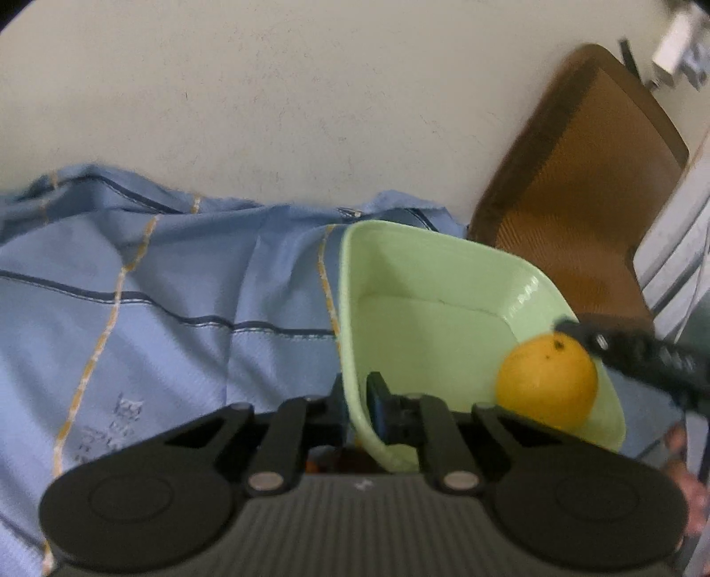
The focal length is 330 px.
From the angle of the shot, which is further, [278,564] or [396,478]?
[396,478]

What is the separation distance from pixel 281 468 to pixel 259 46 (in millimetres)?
243

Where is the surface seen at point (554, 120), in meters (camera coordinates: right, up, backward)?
(0.169, 0.162, -0.222)

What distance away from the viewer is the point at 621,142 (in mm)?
240

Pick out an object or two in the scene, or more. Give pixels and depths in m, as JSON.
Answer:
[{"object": "yellow-orange fruit", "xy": [547, 385], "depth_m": 0.151}, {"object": "striped blue cloth", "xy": [155, 289], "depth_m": 0.182}, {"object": "pale green tray", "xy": [443, 284], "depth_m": 0.249}]

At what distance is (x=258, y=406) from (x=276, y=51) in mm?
228

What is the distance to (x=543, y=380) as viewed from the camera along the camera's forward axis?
0.503 feet

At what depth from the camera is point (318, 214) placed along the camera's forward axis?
27.3cm

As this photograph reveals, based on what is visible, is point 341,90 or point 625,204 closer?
point 341,90

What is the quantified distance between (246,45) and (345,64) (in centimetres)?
7.3

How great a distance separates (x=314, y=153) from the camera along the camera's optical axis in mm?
246

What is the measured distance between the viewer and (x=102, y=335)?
150mm

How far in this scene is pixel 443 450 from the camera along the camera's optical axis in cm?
7.0

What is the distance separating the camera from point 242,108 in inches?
7.93

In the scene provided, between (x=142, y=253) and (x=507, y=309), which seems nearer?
(x=142, y=253)

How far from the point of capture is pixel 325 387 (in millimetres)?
178

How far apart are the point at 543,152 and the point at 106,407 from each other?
37.8cm

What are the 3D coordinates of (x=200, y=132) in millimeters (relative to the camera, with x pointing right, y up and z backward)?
(-125, 131, -206)
